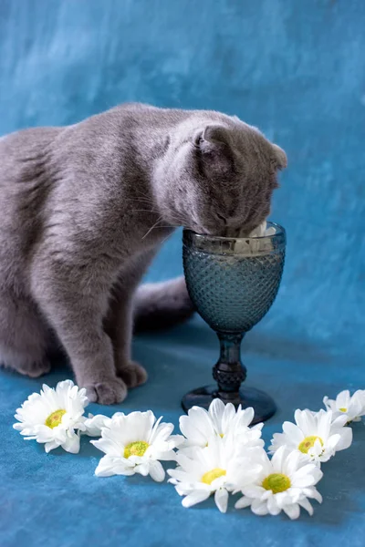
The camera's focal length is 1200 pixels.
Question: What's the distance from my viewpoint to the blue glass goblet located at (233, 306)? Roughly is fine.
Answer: 101cm

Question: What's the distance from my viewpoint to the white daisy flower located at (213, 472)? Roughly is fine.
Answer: 91cm

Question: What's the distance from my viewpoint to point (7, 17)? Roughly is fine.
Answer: 135cm

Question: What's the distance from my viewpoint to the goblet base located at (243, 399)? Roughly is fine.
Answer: 106cm

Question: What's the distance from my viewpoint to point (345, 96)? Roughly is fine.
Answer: 132cm

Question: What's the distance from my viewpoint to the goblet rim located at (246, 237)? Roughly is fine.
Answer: 99cm

